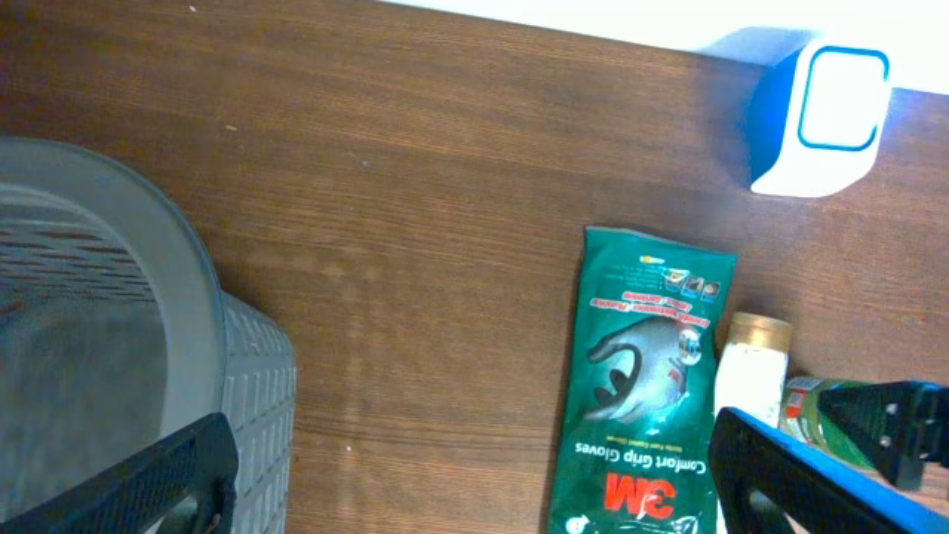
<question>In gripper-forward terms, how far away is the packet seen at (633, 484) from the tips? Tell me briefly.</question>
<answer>Something like 8 in.</answer>
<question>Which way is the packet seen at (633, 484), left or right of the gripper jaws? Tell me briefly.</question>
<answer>Right, that's it.</answer>
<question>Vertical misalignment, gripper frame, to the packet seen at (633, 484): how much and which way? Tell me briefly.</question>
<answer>Roughly 11 in down.</answer>
